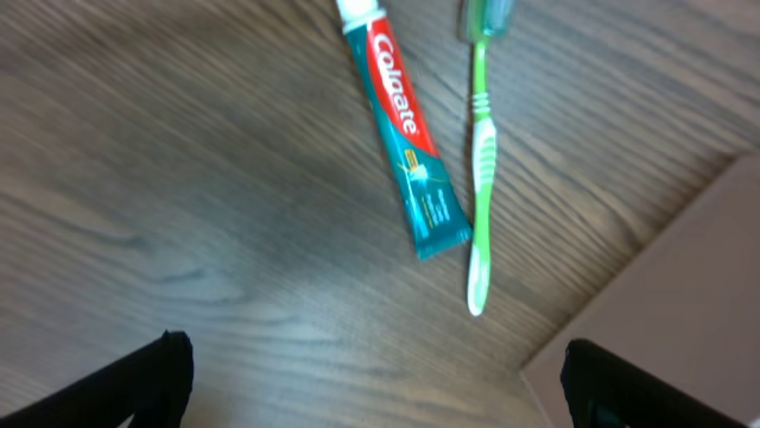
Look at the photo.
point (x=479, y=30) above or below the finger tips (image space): above
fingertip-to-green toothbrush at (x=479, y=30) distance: 0.156 m
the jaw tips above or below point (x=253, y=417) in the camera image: above
